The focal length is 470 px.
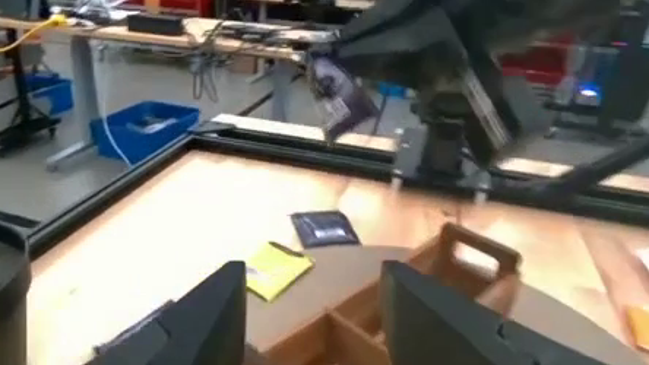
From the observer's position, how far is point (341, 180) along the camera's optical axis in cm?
65.8

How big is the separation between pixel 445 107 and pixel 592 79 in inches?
145.93

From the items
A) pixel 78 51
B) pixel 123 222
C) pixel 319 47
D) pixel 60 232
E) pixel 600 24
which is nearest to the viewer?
pixel 319 47

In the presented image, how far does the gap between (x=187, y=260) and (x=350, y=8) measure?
3.189m

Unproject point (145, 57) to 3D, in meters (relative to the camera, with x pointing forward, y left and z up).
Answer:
(4.466, 1.738, 1.211)

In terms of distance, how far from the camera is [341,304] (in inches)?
13.40

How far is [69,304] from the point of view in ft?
1.234

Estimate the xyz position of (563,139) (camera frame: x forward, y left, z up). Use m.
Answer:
(3.700, -1.743, 0.312)

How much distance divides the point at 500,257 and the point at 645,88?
392.4 centimetres

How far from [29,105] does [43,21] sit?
0.752m

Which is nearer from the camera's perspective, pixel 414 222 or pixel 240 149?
pixel 414 222

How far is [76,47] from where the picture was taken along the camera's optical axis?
8.220 ft

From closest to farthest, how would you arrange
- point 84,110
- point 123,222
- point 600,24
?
1. point 600,24
2. point 123,222
3. point 84,110

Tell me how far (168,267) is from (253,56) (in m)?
1.588

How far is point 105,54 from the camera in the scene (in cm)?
448.9

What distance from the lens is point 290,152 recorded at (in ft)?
2.266

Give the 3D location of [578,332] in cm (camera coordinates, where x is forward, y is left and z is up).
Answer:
(41.6, -21.2, -12.7)

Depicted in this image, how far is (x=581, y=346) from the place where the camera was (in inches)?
15.71

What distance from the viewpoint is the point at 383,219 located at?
22.36 inches

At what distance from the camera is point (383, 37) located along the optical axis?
0.277 meters

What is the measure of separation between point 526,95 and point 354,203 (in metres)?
0.350

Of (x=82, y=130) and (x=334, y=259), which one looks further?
(x=82, y=130)

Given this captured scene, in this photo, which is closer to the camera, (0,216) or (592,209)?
(592,209)
